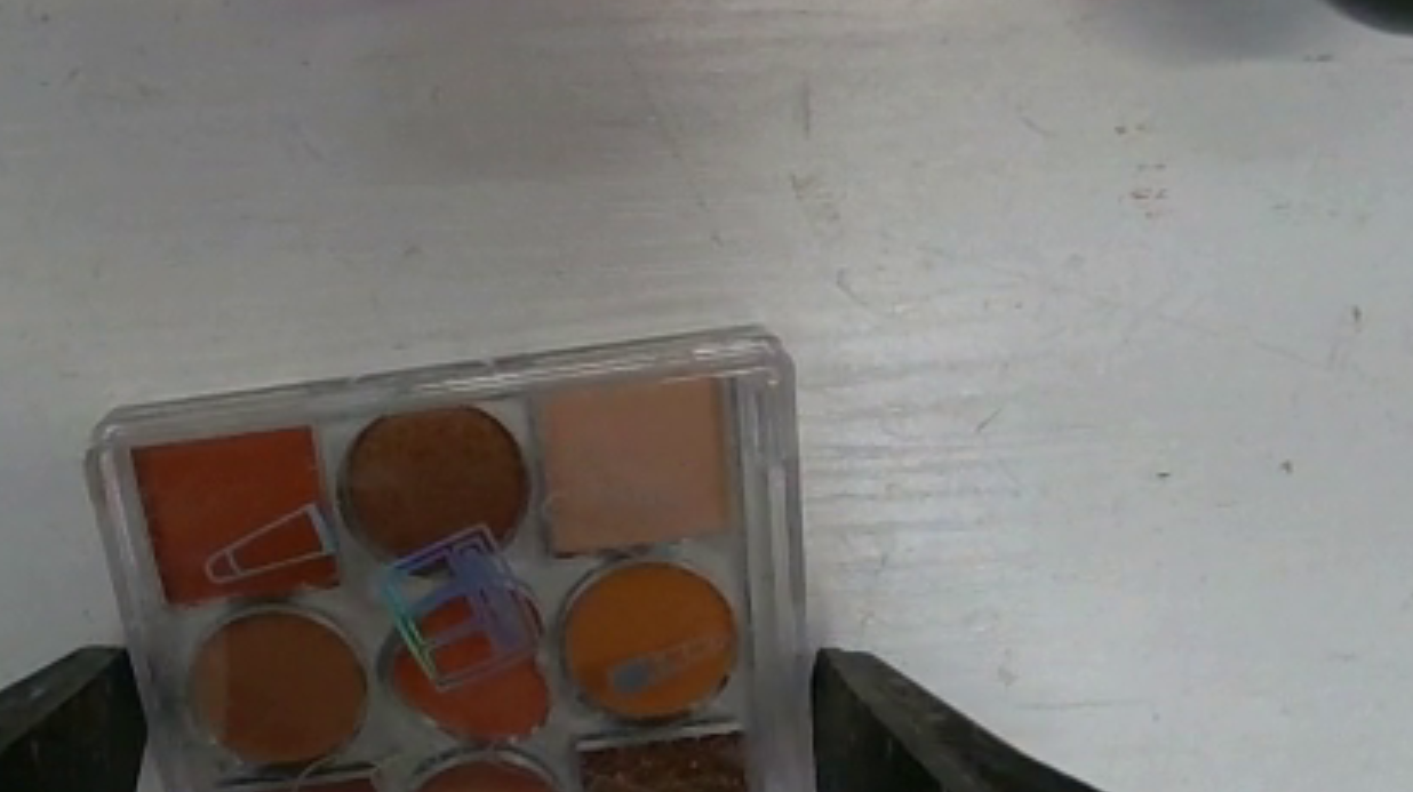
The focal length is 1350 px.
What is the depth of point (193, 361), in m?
0.14
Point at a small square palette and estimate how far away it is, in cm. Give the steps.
Position in the image: (464, 618)
Opposite edges: (149, 696), (799, 613)
Apparent size = sqrt((799 - 149)**2 + (696 - 613)**2) = 655 px
True size ~ 7.3 cm
Distance from the camera = focal length * true size / apparent size = 1350 * 7.3 / 655 = 15.0 cm
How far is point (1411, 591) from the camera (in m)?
0.15
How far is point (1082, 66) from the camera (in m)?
0.13
